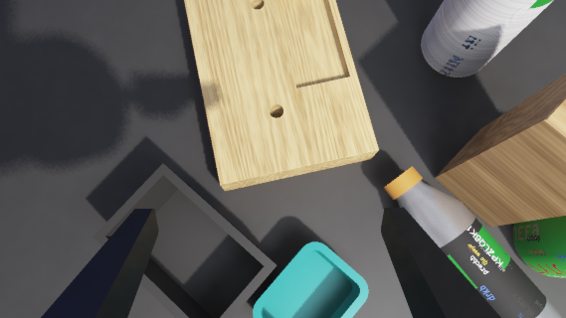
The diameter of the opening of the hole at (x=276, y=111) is 1.3 cm.
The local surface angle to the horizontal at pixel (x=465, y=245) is 10°.
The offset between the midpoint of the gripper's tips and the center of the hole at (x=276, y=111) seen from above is 11.3 cm.
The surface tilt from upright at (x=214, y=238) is 90°.
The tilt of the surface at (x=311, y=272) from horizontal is 0°.
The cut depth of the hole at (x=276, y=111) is 2.1 cm.
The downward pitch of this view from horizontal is 75°.
